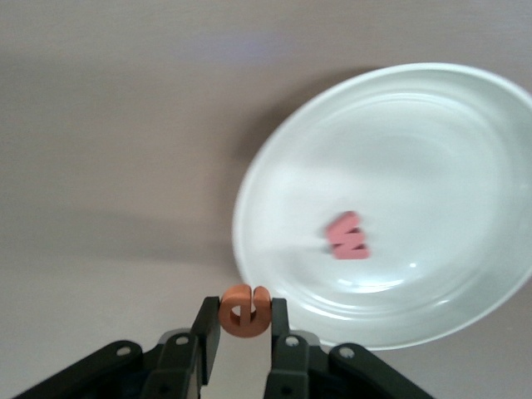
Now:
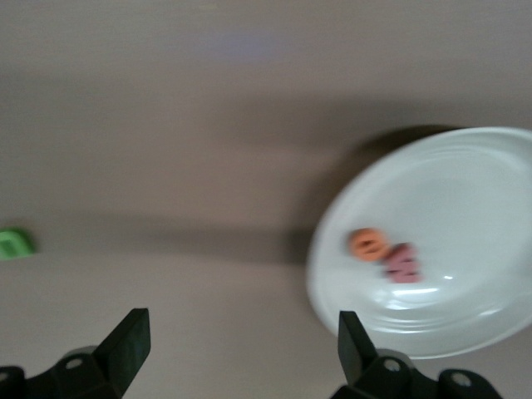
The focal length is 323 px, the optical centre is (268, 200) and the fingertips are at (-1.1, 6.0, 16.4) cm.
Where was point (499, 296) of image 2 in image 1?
[456, 282]
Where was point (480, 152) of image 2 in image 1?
[431, 101]
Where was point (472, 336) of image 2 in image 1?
[425, 327]
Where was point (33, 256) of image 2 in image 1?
out of view
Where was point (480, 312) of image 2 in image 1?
[435, 300]
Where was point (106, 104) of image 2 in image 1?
out of view
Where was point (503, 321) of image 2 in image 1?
[456, 312]
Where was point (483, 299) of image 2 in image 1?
[439, 285]
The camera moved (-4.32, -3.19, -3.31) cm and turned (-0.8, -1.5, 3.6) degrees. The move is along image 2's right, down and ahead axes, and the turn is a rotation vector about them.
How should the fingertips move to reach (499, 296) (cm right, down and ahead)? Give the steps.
Same point in image 1: (456, 282)
Lens distortion: small
Without the rotation = (456, 282) rotated by (0.8, 1.5, -3.6) degrees = (472, 266)
Shift in y = 266 − 296 = -30 px
Pixels from centre = 266 − 200 = 66 px
Depth = (focal length × move down − pixels from centre × move ahead) / shift = (323 × (-3.19) − 66 × (-3.31)) / (-30) = (-1030.37 − (-218.46)) / (-30) = -811.91 / (-30) = 27.1 cm
Right of the camera ≈ 19.7 cm
Down from the camera ≈ 8.1 cm
From the fingertips = (right, down, depth) − fingertips = (19.7, 8.1, 27.1) − (-1.1, 6.0, 16.4) = (20.8, 2.1, 10.7) cm
Would the fingertips close on that exact spot? no
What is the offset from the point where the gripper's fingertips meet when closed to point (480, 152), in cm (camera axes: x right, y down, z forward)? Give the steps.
Same point in image 1: (431, 101)
Lens distortion: small
Without the rotation = (431, 101) rotated by (0.8, 1.5, -3.6) degrees = (436, 84)
Shift in y = 84 − 152 = -68 px
Pixels from centre = 84 − 200 = -116 px
Depth = (focal length × move down − pixels from centre × move ahead) / shift = (323 × (-3.19) − (-116) × (-3.31)) / (-68) = (-1030.37 − 383.96) / (-68) = -1414.33 / (-68) = 20.8 cm
Right of the camera ≈ 13.9 cm
Down from the camera ≈ -3.1 cm
From the fingertips = (right, down, depth) − fingertips = (13.9, -3.1, 20.8) − (-1.1, 6.0, 16.4) = (15.0, -9.1, 4.4) cm
Would the fingertips close on that exact spot? no
